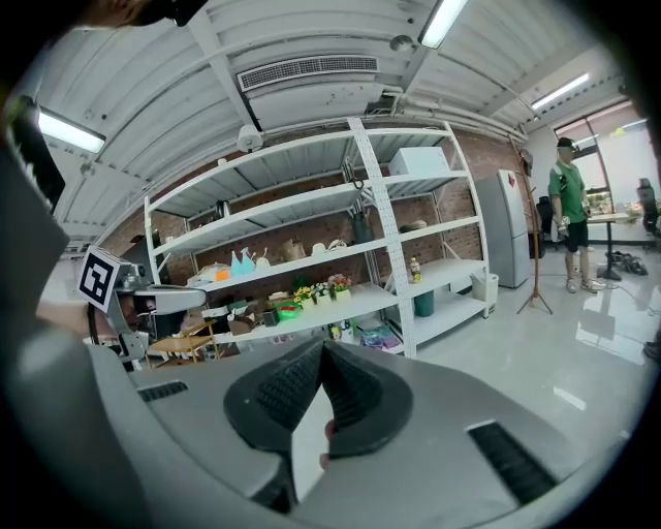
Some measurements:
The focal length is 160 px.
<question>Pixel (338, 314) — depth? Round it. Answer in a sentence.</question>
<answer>The camera is separated from pixel (338, 314) by 41 inches.</answer>
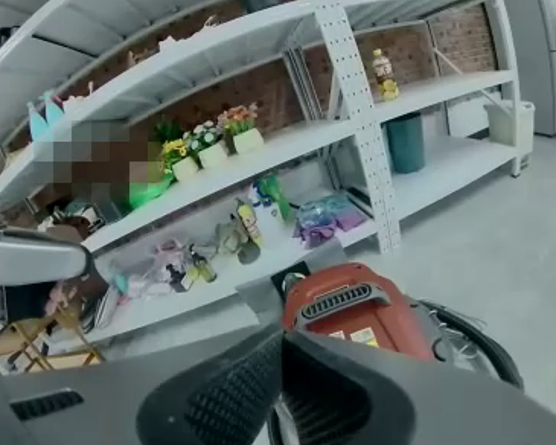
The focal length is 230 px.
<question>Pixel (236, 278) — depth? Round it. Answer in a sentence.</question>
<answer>The camera is separated from pixel (236, 278) by 38 inches.</answer>
